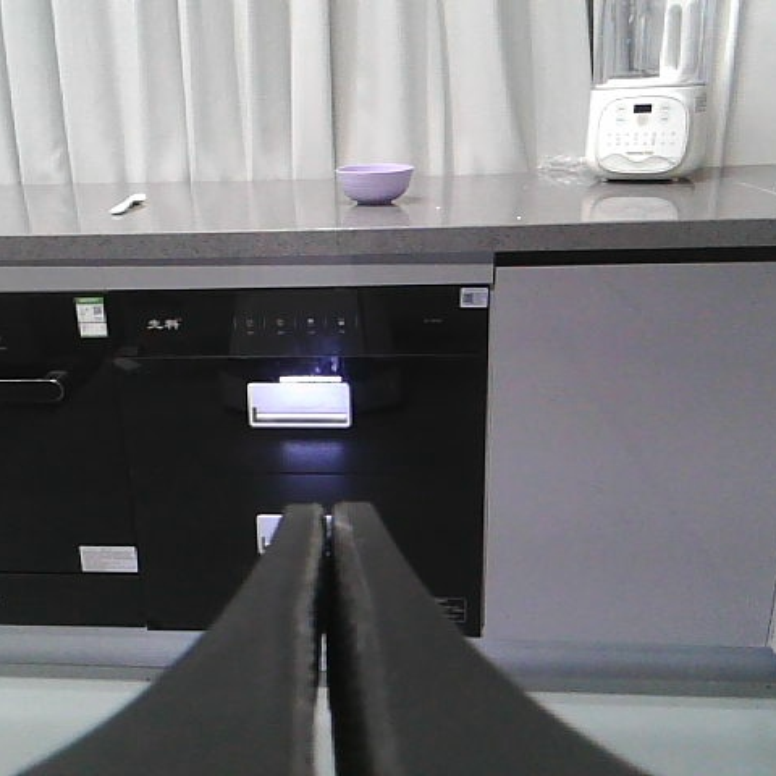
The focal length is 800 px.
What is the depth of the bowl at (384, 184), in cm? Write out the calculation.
Real span ≈ 10.9 cm
Opposite edges: (341, 184), (408, 184)
Apparent span = 408 − 341 = 67 px
Distance from the camera = focal length × real span / apparent span = 800 × 10.9 / 67 = 130.1 cm
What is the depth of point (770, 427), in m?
1.188
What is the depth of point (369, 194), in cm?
130.9
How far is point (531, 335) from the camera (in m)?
1.172
